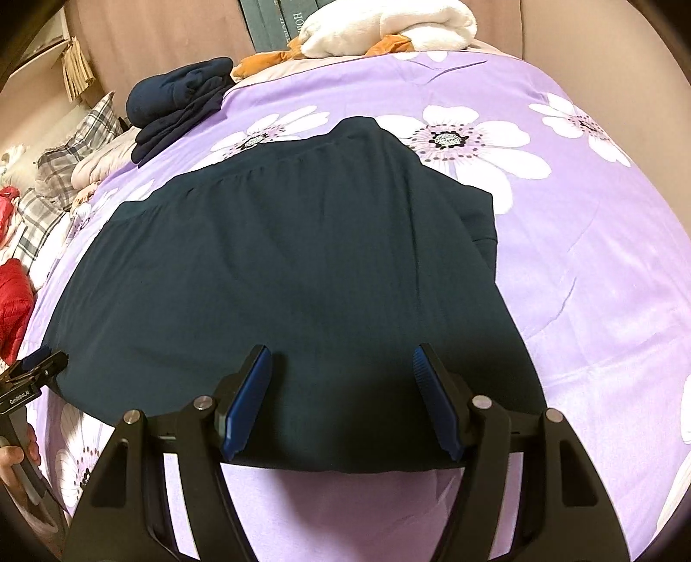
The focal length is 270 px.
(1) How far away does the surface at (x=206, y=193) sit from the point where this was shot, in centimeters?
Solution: The depth is 24.0 cm.
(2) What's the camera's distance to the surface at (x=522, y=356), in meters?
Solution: Roughly 0.104 m from the viewpoint.
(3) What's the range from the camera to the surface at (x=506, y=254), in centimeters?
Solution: The depth is 15.9 cm.
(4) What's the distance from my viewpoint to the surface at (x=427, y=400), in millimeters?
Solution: Somewhere near 93 mm.
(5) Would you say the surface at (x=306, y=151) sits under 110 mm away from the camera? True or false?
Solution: False
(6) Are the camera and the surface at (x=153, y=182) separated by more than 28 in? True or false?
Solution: False
